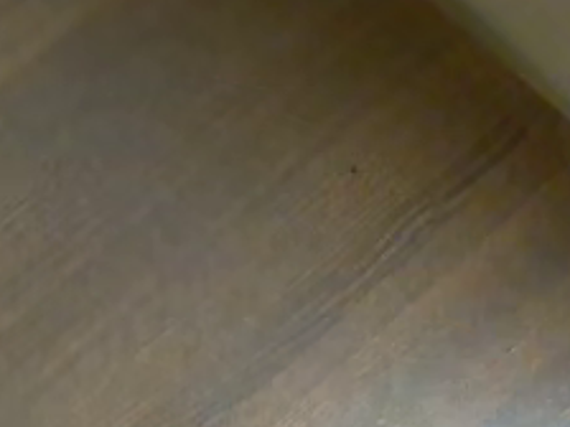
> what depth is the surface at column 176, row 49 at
~58.1 centimetres
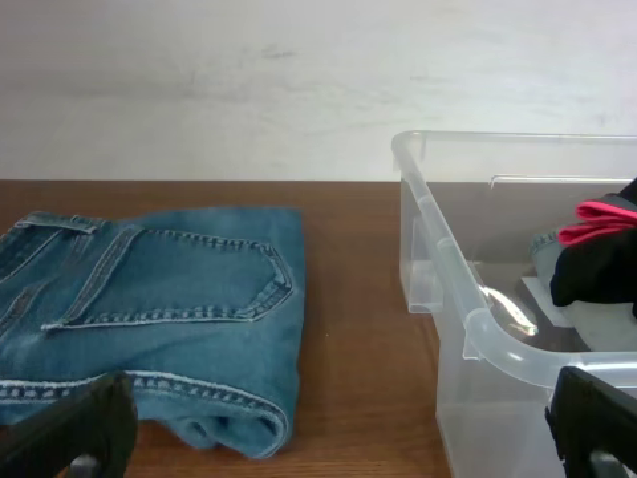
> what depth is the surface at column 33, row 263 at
~34.6 centimetres
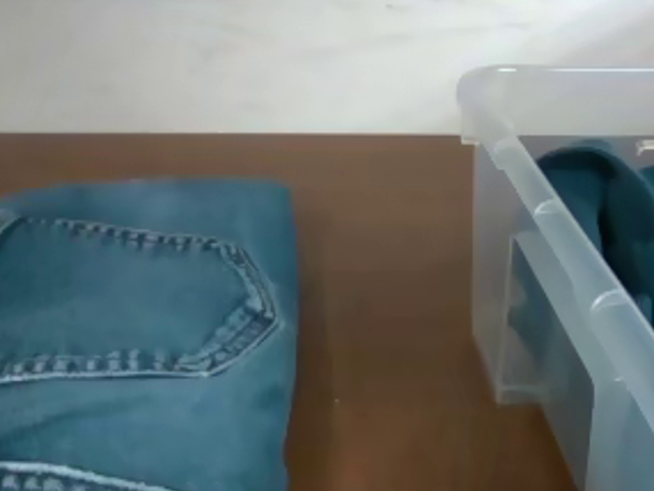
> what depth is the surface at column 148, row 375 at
~28.8 centimetres
